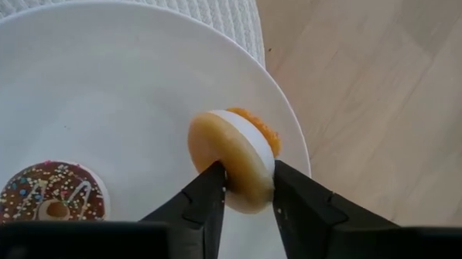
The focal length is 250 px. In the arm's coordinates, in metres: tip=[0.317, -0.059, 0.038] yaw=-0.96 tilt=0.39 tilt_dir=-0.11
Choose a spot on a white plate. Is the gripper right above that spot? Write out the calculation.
White plate: pixel (83, 93)
Going straight down, the gripper lands at: (239, 170)
Offset right in the picture: about -0.068 m
Offset up in the picture: about 0.034 m
Picture right, in the arm's axes = (cos(yaw), sin(yaw)) = (cos(-0.96), sin(-0.96)) = (0.574, -0.819)
Picture up, in the arm's axes = (-sin(yaw), cos(yaw)) = (0.819, 0.574)
Move = offset right * picture right + offset up * picture up = -0.068 * (0.574, -0.819) + 0.034 * (0.819, 0.574) = (-0.011, 0.075) m
Target = tip + move = (0.317, -0.059) + (-0.011, 0.075) = (0.306, 0.016) m
Length of the move = sqrt((-0.011)^2 + 0.075^2) = 0.076 m
Lined up (within 0.02 m)? 0.076 >= 0.02, so no
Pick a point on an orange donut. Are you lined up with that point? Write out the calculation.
Orange donut: pixel (238, 159)
Going straight down, the gripper lands at: (239, 170)
Offset right in the picture: about -0.007 m
Offset up in the picture: about 0.009 m
Picture right, in the arm's axes = (cos(yaw), sin(yaw)) = (cos(-0.96), sin(-0.96)) = (0.574, -0.819)
Picture up, in the arm's axes = (-sin(yaw), cos(yaw)) = (0.819, 0.574)
Move = offset right * picture right + offset up * picture up = -0.007 * (0.574, -0.819) + 0.009 * (0.819, 0.574) = (0.003, 0.011) m
Target = tip + move = (0.317, -0.059) + (0.003, 0.011) = (0.320, -0.048) m
Length of the move = sqrt(0.003^2 + 0.011^2) = 0.011 m
Lined up (within 0.02 m)? 0.011 < 0.02, so yes
